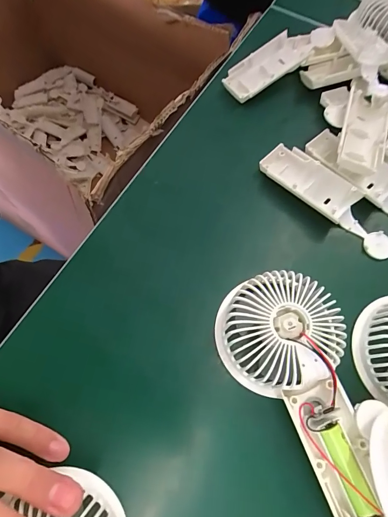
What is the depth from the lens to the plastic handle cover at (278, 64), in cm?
35.1
